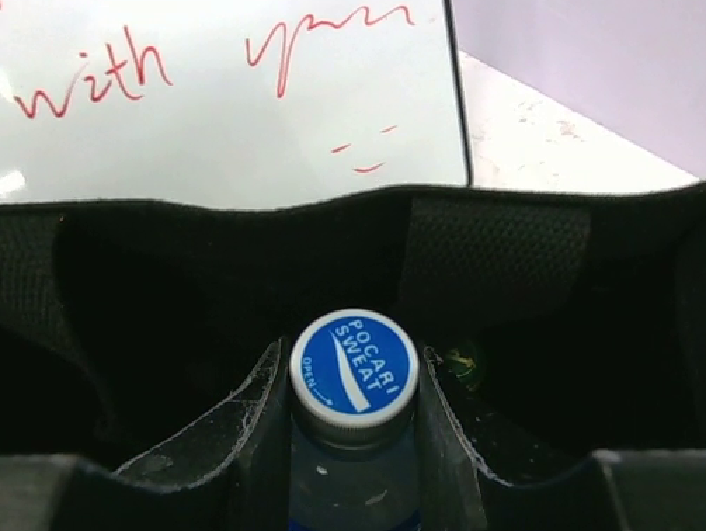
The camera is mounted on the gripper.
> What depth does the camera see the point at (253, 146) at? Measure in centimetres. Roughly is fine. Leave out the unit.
39
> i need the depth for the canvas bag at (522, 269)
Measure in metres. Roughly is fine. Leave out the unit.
0.13
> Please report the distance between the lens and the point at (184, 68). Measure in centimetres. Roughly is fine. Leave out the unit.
36
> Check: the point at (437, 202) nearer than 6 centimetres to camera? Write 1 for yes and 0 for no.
0
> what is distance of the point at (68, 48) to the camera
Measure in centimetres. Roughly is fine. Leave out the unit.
33
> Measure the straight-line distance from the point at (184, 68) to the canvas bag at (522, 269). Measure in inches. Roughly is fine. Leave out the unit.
12
